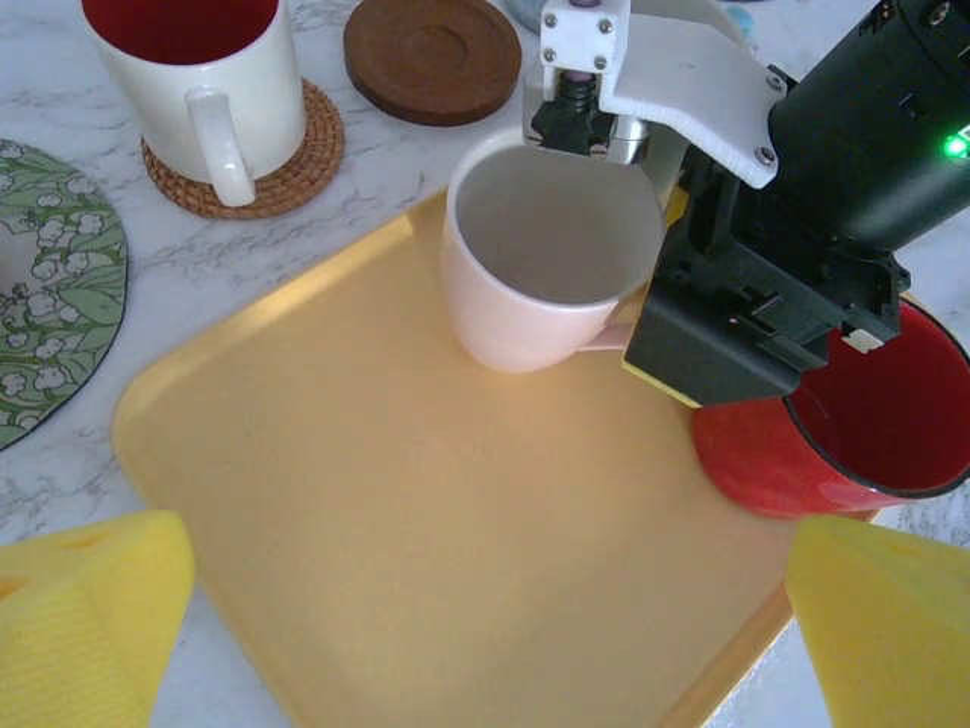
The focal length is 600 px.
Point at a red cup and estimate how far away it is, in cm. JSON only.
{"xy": [849, 426], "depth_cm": 29.4}
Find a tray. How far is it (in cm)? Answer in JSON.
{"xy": [378, 516], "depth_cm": 26.5}
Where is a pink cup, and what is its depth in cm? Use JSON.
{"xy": [540, 258], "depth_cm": 27.5}
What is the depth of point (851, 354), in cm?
27.4
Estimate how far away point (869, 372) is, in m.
0.275
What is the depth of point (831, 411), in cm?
30.3
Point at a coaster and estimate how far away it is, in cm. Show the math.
Location: (432, 55)
Edge pixels: (346, 63), (520, 63)
Span in the image = 520 − 346 = 174 px
True span ≈ 10.6 cm
Distance from the camera = focal length × true span / span in the image = 600 × 10.6 / 174 = 36.6 cm
